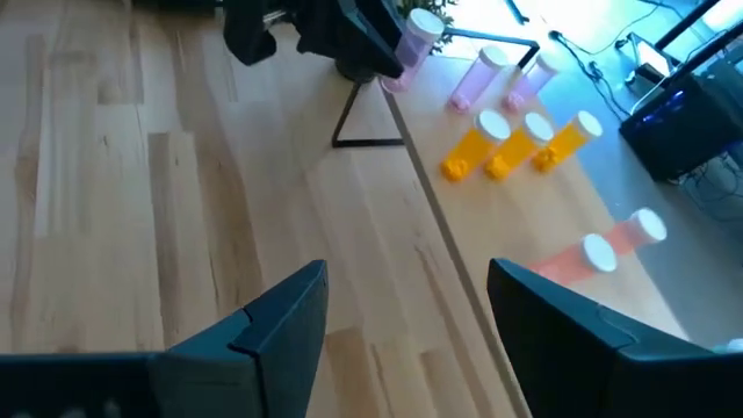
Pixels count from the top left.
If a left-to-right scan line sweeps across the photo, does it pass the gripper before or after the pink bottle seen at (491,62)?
before
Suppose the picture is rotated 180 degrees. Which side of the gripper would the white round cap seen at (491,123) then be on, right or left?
left
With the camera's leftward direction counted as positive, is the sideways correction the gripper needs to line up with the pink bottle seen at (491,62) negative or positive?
negative
